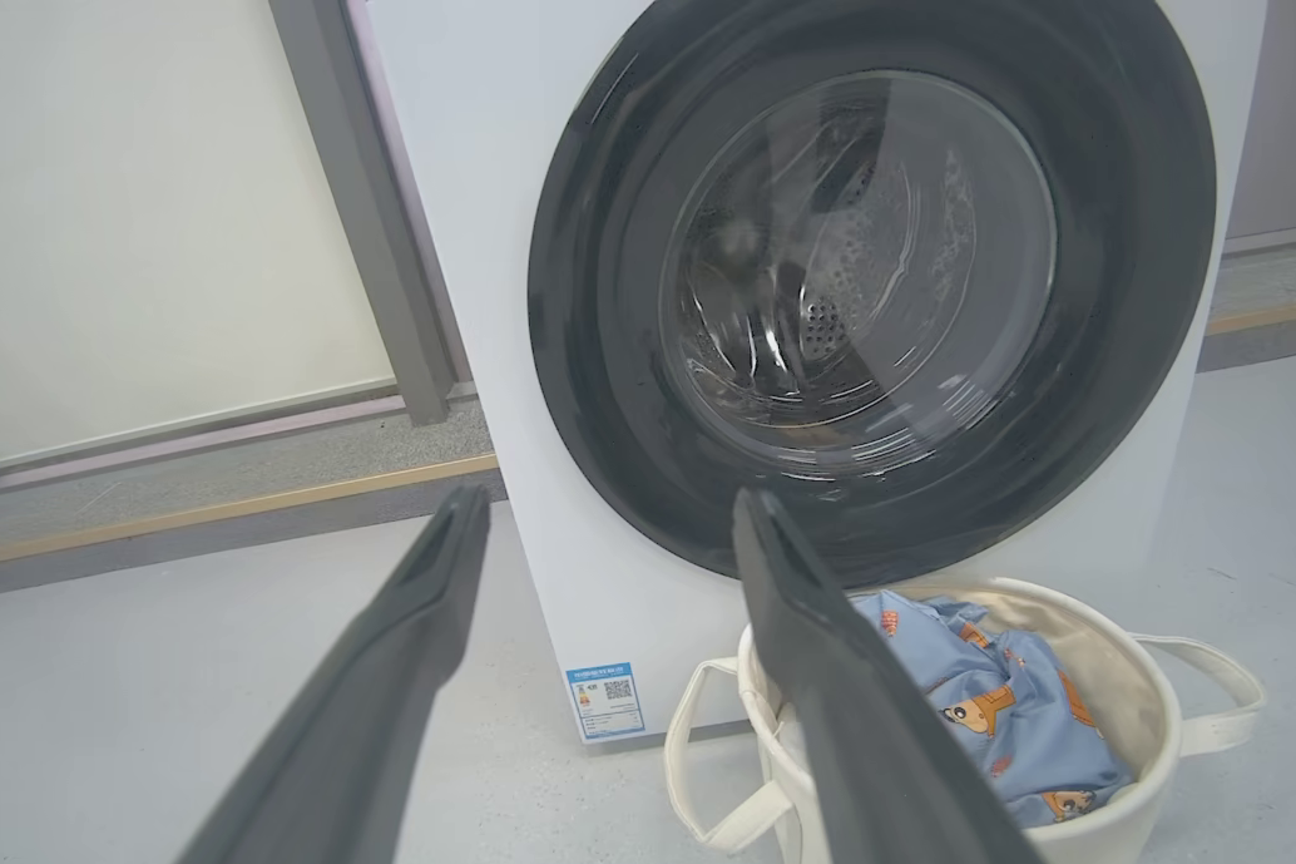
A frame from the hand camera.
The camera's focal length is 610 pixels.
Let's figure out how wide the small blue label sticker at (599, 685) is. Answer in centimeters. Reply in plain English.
To fit around the small blue label sticker at (599, 685), the fingers should spread 6.4 cm.

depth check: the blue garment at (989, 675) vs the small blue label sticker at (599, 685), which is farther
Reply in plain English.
Comparing the blue garment at (989, 675) with the small blue label sticker at (599, 685), the object at greater depth is the small blue label sticker.

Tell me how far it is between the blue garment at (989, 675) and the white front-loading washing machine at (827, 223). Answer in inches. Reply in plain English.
The estimated distance from the white front-loading washing machine at (827, 223) to the blue garment at (989, 675) is 14.2 in.

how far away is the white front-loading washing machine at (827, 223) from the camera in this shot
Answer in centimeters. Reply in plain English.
The white front-loading washing machine at (827, 223) sits 46.4 cm from the camera.

